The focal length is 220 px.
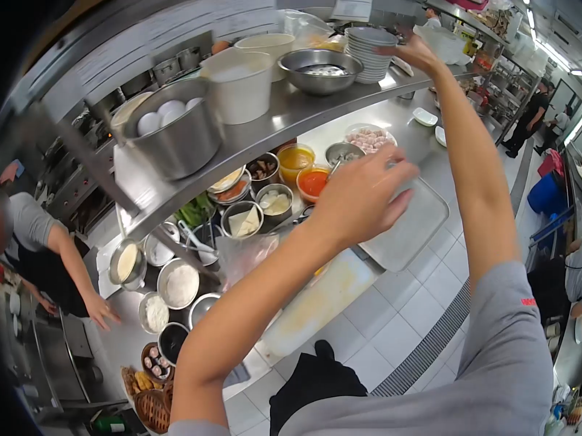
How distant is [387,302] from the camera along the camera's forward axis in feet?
4.56

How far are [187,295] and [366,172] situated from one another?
2.146ft

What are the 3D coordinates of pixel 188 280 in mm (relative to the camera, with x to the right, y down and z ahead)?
(-341, 197, 662)

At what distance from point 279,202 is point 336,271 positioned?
12.06 inches

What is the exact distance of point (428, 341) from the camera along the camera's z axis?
1.17m

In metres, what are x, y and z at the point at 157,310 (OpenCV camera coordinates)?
(-0.434, 0.277, 0.574)

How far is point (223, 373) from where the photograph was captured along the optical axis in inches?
8.42

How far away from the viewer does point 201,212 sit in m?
0.65

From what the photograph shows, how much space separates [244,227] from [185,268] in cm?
24.3

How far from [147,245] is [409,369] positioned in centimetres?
164.5

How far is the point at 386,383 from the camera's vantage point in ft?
3.49

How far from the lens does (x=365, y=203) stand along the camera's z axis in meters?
0.21

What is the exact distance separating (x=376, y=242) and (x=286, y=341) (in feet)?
1.38

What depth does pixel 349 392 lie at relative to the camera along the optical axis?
1.799 ft

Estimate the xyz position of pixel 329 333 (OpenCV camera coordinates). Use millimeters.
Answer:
(240, 768, 1324)

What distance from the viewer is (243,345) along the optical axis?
0.23 metres

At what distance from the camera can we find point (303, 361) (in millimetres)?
767
